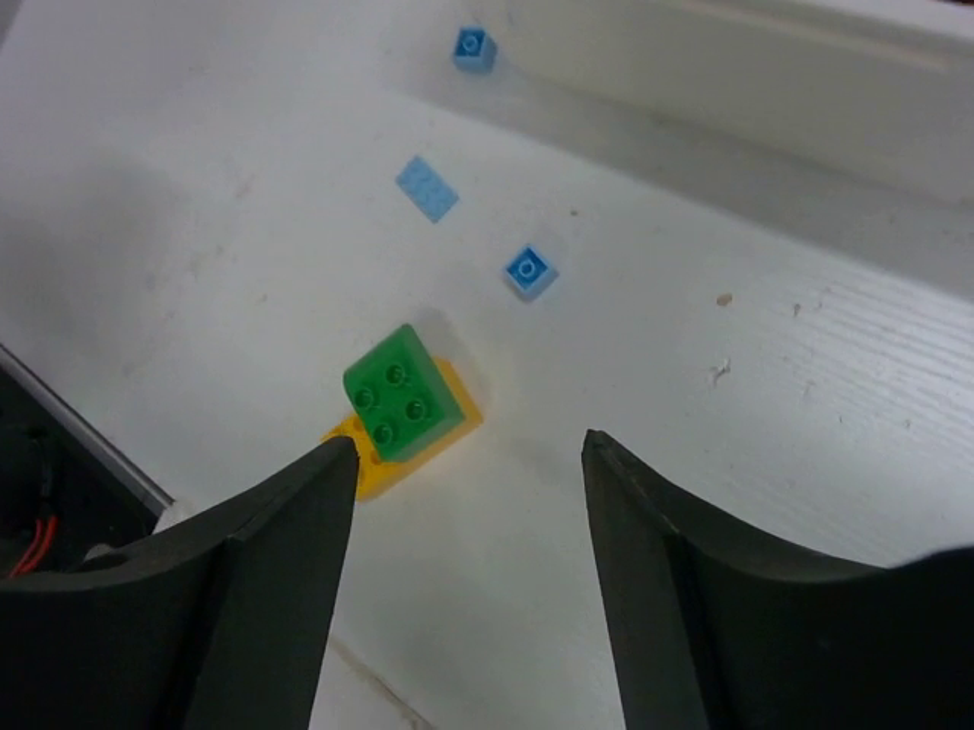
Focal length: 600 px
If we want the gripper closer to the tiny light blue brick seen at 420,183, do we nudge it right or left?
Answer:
left
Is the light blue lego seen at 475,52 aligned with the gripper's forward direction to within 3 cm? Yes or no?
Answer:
yes
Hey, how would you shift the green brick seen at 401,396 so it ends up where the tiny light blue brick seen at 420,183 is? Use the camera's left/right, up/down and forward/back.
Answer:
right by 0.1 cm, up by 9.6 cm and forward by 5.1 cm
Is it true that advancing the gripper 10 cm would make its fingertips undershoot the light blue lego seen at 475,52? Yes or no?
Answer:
yes
